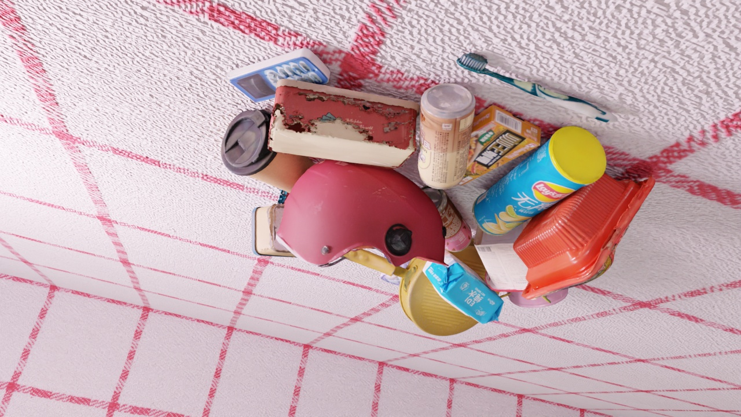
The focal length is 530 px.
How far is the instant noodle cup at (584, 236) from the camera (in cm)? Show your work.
Opposite edges: (522, 261), (655, 180)
Real size parallel to the image plane: about 20.2 cm
Apparent size = sqrt((655 - 522)^2 + (261 - 180)^2) = 156 px
Depth = focal length * real size / apparent size = 530 * 20.2 / 156 = 68.6 cm
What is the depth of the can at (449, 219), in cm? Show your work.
Opposite edges: (434, 188), (459, 251)
Real size parallel to the image plane: about 10.9 cm
Apparent size = sqrt((459 - 434)^2 + (251 - 188)^2) = 68 px
Depth = focal length * real size / apparent size = 530 * 10.9 / 68 = 85.0 cm
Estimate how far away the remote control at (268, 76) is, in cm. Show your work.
Opposite edges: (236, 87), (323, 63)
Real size parallel to the image plane: about 10.4 cm
Apparent size = sqrt((323 - 236)^2 + (87 - 63)^2) = 90 px
Depth = focal length * real size / apparent size = 530 * 10.4 / 90 = 61.2 cm
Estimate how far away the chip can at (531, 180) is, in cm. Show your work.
Opposite edges: (474, 215), (600, 142)
Real size parallel to the image plane: about 18.9 cm
Apparent size = sqrt((600 - 474)^2 + (215 - 142)^2) = 146 px
Depth = focal length * real size / apparent size = 530 * 18.9 / 146 = 68.6 cm
